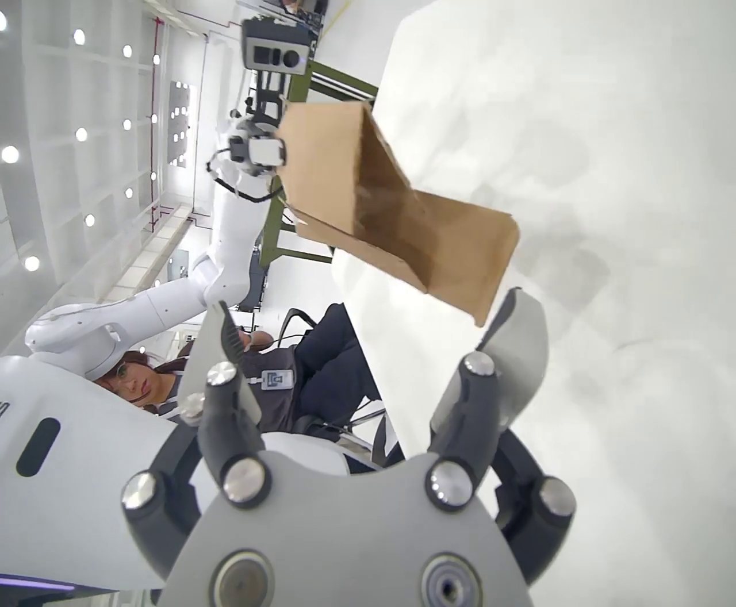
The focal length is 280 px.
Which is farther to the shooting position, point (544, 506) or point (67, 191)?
point (67, 191)

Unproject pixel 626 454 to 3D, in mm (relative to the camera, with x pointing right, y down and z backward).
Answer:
(171, 109, -154)

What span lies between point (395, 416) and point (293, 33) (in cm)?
49.5

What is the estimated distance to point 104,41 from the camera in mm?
4094

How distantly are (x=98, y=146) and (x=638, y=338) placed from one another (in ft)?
23.490

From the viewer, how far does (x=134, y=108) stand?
5404mm

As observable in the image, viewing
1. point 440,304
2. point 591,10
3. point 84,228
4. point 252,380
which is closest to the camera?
point 591,10

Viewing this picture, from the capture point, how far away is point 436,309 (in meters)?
0.355

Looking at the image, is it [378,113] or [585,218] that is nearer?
[585,218]

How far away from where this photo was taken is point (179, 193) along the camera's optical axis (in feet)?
20.615

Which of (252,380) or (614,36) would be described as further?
(252,380)

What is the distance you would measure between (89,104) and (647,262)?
275.09 inches

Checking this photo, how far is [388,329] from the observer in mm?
469

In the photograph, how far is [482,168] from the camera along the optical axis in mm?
305

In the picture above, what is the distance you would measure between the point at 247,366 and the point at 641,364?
994 mm

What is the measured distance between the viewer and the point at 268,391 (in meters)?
0.907

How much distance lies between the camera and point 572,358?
7.69 inches

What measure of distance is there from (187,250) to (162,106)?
10.421ft

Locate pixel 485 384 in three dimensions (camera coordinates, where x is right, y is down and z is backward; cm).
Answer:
(3.5, 2.8, -7.5)

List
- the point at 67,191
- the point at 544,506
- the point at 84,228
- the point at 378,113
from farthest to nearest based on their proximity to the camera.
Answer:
the point at 84,228, the point at 67,191, the point at 378,113, the point at 544,506

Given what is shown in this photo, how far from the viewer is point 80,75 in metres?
3.886

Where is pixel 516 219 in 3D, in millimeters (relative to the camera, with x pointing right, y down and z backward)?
(151, -63, -256)

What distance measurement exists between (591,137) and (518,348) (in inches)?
8.76
